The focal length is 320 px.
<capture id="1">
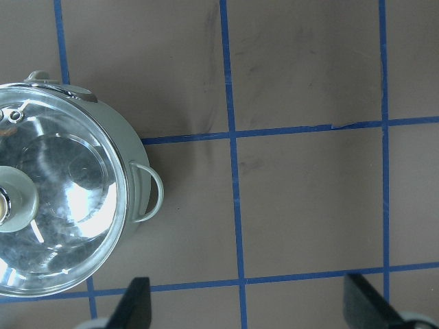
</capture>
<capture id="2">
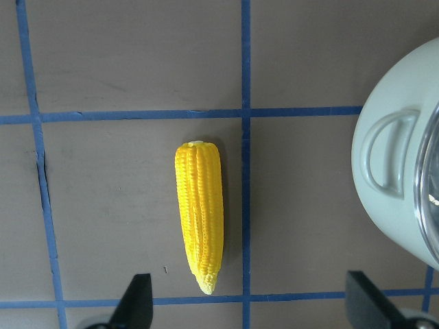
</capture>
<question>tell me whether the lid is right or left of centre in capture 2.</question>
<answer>right</answer>
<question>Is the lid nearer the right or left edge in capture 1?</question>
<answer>left</answer>
